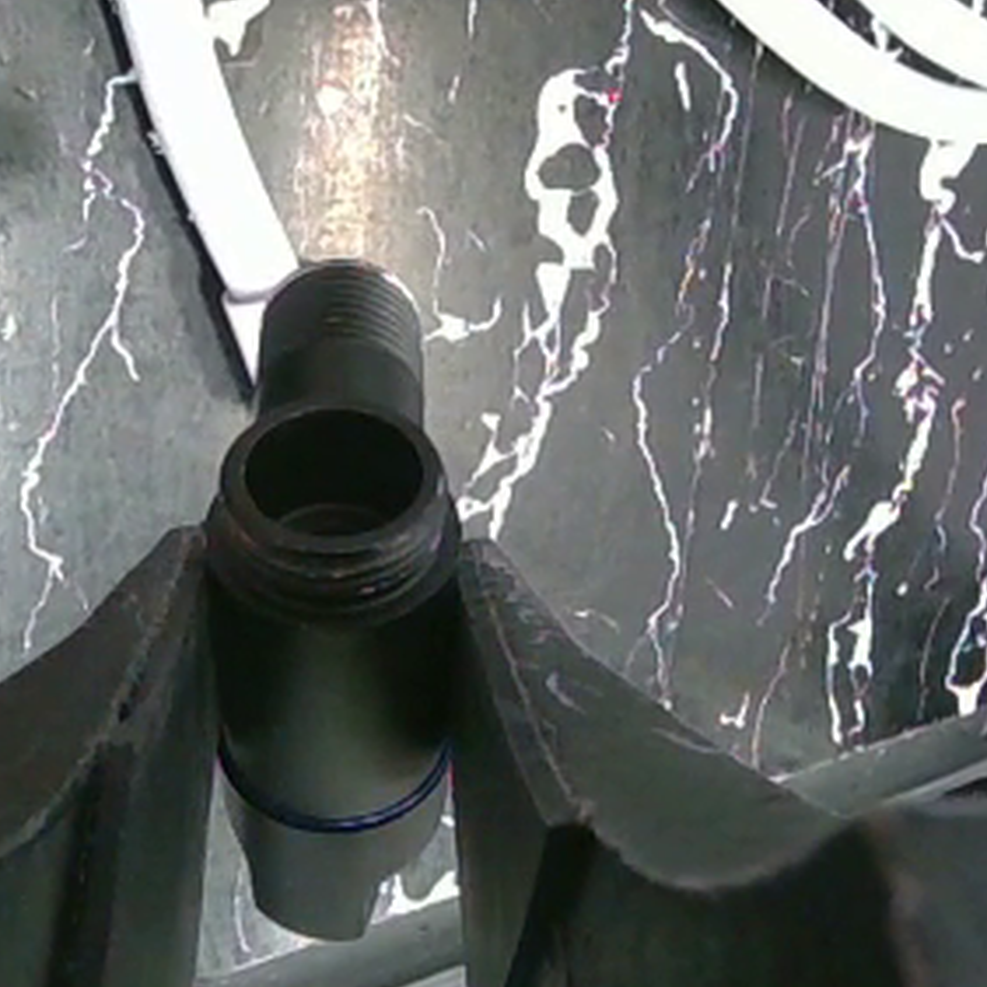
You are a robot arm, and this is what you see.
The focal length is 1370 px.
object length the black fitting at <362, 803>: 77 mm
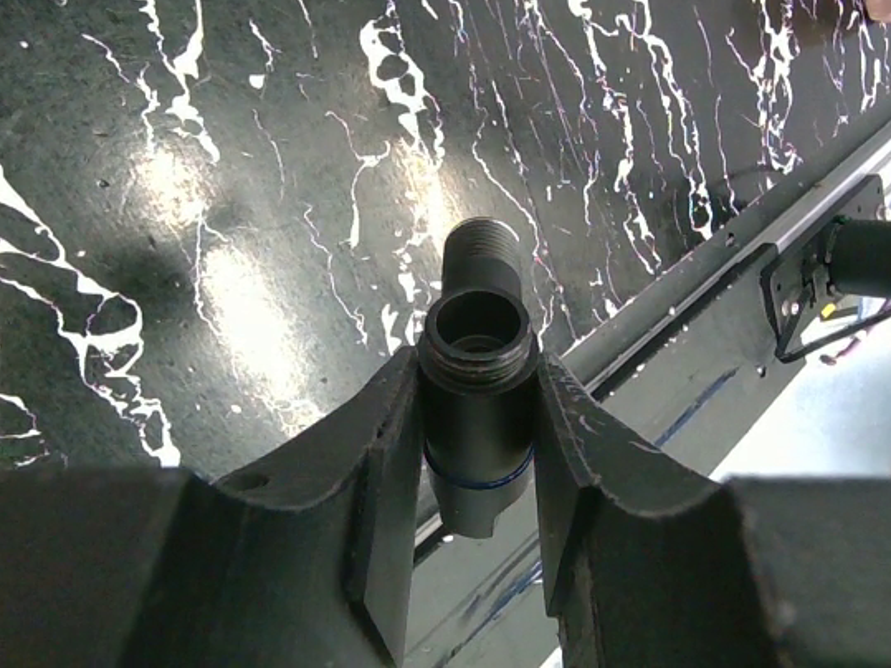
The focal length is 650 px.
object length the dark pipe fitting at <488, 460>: 77 mm
